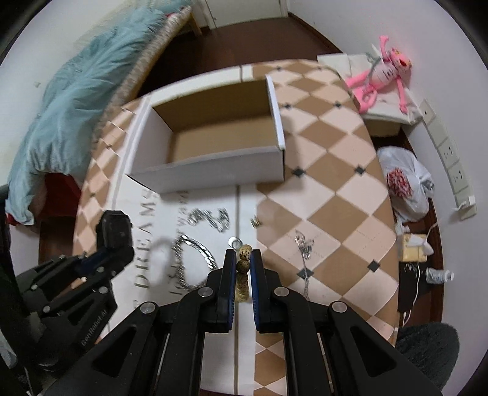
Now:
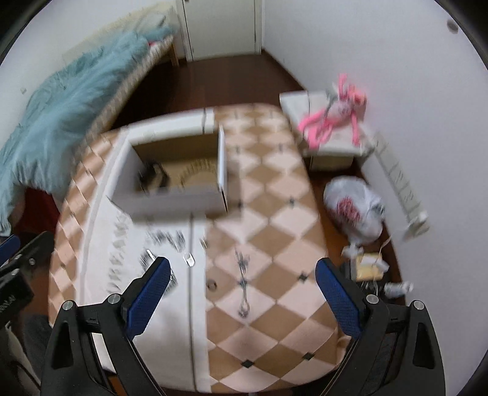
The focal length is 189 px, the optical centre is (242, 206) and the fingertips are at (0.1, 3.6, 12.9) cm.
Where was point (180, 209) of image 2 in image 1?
[223, 180]
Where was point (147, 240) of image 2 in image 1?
[181, 221]
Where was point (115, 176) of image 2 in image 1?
[136, 144]
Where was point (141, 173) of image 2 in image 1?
[169, 140]
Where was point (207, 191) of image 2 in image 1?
[260, 151]
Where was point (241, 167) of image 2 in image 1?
[295, 127]
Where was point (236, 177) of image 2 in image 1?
[290, 138]
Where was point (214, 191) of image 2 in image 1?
[270, 150]
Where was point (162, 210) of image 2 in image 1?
[200, 182]
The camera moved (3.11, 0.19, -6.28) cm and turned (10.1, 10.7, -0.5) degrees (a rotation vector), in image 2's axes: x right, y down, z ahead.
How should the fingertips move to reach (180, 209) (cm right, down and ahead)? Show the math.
Match in image 1: (223, 180)
Lens distortion: small
With the camera's turn undone = (223, 180) rotated by (-10.1, -10.7, 0.5) degrees = (187, 213)
Parallax in x = 187 - 180 = 7 px, too small to triangulate
Estimated depth ~ 27.5 cm
Right of the camera ~ -9.4 cm
Down from the camera ~ 0.5 cm
From the fingertips = (right, down, depth) - fingertips = (-9.4, 0.5, 27.5) - (0.1, 3.6, 12.9) = (-9.5, -3.1, 14.6) cm
Between the fingers? no
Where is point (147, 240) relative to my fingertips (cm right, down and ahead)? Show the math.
Match in image 1: (181, 221)
Lens distortion: too large to triangulate
Estimated depth ~ 27.5 cm
Right of the camera ~ -15.5 cm
Down from the camera ~ 5.5 cm
From the fingertips = (right, down, depth) - fingertips = (-15.5, 5.5, 27.5) - (0.1, 3.6, 12.9) = (-15.6, 1.9, 14.6) cm
Between the fingers? no
